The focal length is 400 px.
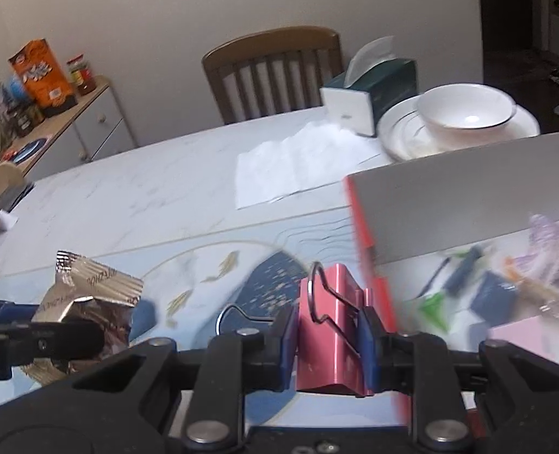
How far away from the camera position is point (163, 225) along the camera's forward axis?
0.537 m

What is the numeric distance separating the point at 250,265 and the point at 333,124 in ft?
0.936

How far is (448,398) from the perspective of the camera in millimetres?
63

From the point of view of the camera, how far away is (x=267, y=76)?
1277 mm

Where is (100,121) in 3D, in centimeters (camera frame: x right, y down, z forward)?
(-59.4, -33.9, 121.2)

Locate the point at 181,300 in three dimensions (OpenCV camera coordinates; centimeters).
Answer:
(-10.5, 7.8, 42.0)

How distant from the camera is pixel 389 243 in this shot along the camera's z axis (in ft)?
1.195

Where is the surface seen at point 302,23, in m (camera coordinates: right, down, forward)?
(0.059, -0.645, 1.171)

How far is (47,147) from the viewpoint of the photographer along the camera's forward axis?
93.5cm

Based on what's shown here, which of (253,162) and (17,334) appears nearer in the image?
(17,334)

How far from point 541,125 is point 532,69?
32.23 inches

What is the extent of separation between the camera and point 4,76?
1.122m

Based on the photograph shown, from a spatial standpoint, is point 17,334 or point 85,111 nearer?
point 17,334

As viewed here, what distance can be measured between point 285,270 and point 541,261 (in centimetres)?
24.6

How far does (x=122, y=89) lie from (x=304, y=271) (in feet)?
3.963

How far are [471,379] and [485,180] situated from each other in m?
0.292

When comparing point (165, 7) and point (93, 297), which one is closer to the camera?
point (93, 297)

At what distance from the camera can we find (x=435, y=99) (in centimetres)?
44.2

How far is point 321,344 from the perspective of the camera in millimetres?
130

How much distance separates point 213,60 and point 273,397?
1.145m

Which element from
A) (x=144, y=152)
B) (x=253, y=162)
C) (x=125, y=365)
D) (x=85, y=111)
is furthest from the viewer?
(x=85, y=111)

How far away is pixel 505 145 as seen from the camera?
0.995 feet

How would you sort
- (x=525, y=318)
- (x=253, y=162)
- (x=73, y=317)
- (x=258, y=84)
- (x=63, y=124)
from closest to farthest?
(x=73, y=317) < (x=525, y=318) < (x=253, y=162) < (x=63, y=124) < (x=258, y=84)
